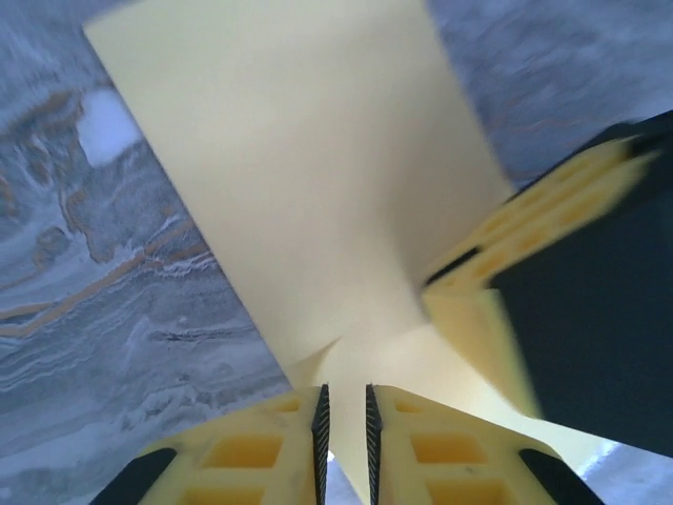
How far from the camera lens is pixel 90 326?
10.0 cm

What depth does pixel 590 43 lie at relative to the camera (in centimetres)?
15.5

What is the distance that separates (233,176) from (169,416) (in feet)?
0.212

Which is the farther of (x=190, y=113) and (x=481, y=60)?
(x=481, y=60)

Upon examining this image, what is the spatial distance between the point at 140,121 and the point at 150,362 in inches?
2.43

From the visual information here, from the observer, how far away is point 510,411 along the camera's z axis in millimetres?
137

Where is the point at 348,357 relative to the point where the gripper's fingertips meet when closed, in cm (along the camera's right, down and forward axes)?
(0.1, -0.5, 2.7)

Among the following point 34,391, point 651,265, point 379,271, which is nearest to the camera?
point 651,265

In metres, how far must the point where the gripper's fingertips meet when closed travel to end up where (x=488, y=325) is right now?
0.036

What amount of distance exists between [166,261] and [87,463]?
0.052 metres

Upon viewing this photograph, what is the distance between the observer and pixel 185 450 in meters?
0.062

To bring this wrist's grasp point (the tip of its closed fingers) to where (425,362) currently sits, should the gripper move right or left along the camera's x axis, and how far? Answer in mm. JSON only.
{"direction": "right", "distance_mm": 25}

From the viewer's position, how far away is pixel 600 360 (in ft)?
0.262

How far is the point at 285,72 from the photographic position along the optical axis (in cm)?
11.8

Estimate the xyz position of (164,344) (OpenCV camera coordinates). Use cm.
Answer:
(-4.5, 2.3, 10.5)

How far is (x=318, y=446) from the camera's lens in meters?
0.069

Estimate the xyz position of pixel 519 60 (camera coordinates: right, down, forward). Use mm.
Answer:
(63, -68, 144)

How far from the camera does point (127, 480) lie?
0.055 meters

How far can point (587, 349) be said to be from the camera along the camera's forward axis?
8.0 cm

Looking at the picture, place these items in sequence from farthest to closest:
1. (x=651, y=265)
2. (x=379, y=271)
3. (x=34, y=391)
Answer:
(x=379, y=271) → (x=34, y=391) → (x=651, y=265)

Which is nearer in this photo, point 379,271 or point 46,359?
point 46,359

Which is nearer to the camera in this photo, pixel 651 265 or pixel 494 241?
pixel 651 265

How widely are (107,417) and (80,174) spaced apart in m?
0.060

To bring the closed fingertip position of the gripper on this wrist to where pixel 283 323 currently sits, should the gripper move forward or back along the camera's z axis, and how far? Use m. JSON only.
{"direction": "forward", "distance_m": 0.022}

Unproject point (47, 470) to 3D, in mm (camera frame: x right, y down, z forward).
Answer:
(-69, 51, 96)

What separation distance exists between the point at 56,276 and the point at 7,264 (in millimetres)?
10

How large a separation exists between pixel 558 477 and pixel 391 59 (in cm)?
11.7
